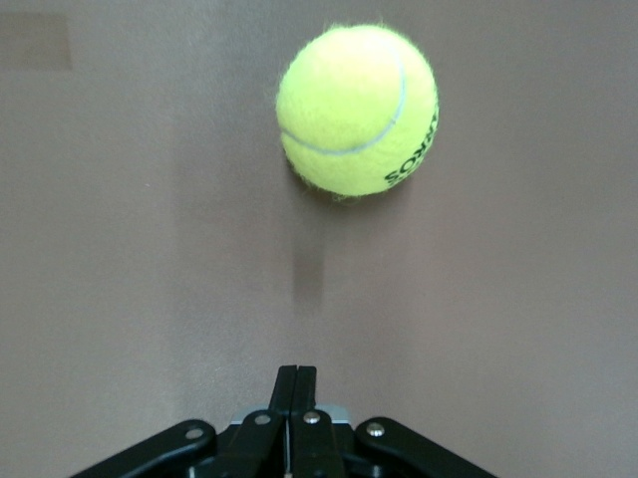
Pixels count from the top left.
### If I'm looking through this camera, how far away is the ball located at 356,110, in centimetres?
14.0 centimetres

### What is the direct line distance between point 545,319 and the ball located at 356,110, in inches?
6.8 inches

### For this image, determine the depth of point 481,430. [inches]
9.0 inches

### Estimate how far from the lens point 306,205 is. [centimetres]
19.6 centimetres

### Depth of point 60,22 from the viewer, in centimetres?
17.0 centimetres

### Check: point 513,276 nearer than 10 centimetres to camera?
No

